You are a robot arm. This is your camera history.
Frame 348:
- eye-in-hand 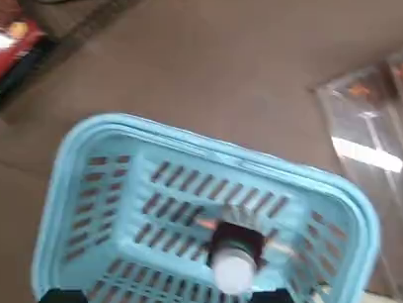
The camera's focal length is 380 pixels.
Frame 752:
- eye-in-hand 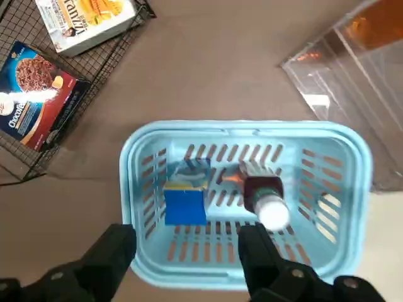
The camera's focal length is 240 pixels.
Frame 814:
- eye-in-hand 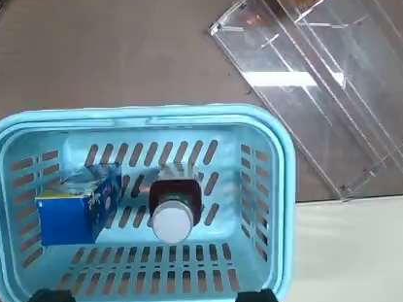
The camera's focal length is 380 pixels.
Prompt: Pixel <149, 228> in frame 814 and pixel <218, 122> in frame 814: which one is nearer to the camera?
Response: pixel <218, 122> in frame 814

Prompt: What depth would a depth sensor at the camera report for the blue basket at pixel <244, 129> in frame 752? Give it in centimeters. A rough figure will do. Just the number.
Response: 31

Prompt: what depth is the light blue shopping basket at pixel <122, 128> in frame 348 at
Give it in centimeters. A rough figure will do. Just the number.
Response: 38

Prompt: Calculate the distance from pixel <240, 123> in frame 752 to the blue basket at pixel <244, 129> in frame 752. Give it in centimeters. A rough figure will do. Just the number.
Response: 1

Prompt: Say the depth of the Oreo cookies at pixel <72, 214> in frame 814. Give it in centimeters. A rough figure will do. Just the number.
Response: 37

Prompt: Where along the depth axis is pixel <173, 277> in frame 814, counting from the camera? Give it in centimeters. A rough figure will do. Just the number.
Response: 46

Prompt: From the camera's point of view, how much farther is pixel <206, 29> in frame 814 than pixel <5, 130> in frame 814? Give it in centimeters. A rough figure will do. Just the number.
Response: 17

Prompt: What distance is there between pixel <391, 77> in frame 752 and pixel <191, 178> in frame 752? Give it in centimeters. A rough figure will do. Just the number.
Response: 42

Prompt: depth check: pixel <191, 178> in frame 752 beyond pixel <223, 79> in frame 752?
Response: No

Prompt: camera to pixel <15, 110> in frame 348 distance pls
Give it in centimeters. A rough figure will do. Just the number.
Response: 57

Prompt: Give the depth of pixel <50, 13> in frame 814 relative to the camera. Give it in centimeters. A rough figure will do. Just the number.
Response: 52

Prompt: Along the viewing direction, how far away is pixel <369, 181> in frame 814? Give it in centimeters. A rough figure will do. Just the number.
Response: 57

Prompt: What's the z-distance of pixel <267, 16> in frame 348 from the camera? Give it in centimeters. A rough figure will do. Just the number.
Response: 53

